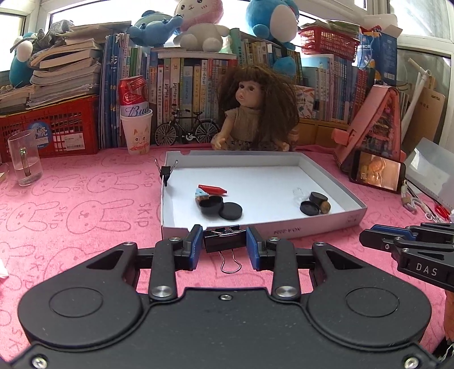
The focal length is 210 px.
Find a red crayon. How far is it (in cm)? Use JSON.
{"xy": [218, 191], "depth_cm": 33.5}
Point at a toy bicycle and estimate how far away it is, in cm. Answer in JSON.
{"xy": [204, 130], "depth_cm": 55.4}
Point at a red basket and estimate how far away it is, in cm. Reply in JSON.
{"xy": [73, 119], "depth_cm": 41.6}
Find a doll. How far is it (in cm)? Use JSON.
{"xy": [256, 98], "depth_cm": 44.9}
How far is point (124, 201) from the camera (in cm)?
30.2
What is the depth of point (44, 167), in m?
0.376
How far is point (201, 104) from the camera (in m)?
0.554
